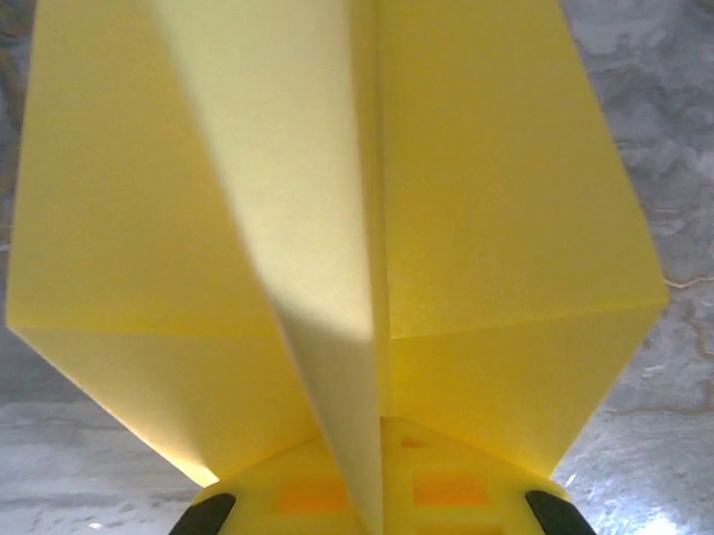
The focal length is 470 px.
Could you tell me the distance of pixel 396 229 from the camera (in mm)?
69

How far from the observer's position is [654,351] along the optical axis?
110mm

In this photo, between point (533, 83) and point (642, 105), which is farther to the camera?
point (642, 105)

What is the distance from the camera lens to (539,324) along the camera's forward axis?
2.70 inches

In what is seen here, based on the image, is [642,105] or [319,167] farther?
[642,105]

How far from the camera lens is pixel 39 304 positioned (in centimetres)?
6.3

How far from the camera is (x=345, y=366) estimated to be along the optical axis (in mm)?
61

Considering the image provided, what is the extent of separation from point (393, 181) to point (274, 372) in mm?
33

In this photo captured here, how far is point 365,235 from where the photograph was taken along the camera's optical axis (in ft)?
0.203

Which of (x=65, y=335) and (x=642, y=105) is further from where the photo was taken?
(x=642, y=105)

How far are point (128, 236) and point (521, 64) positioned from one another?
6.1 cm

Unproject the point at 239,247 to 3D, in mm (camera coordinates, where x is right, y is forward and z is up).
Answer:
(-16, 63, 3)

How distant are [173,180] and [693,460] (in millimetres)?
148

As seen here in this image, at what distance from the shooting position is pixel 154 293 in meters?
0.063

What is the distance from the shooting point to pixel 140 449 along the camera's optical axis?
3.44 inches

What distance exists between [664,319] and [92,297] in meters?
0.119

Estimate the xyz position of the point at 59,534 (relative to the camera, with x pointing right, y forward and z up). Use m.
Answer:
(-0.056, 0.089, -0.051)

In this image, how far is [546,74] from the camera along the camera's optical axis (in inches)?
2.64

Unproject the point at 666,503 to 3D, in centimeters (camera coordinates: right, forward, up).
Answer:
(8.7, 12.7, -6.7)

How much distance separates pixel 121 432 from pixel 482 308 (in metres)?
0.069

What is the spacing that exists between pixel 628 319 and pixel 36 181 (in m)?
0.087
